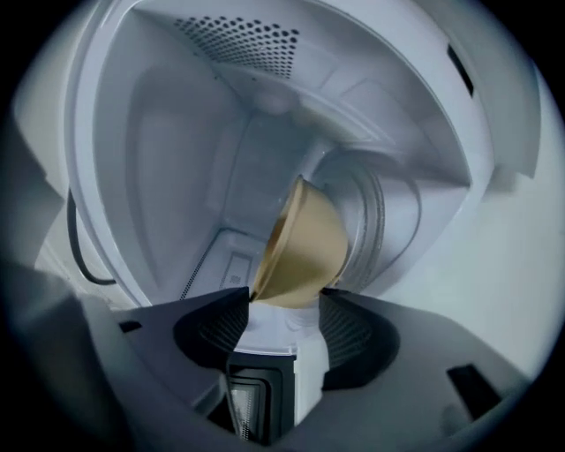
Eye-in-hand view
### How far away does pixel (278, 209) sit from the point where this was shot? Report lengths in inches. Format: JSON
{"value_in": 13.1}

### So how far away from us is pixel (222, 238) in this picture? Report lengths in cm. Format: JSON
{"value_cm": 32.5}

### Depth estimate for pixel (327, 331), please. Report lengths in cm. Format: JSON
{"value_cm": 7.7}

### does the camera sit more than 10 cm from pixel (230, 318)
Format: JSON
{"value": false}

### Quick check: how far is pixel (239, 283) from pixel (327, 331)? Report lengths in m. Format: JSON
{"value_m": 0.237}

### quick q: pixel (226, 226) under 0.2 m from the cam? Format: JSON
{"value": false}

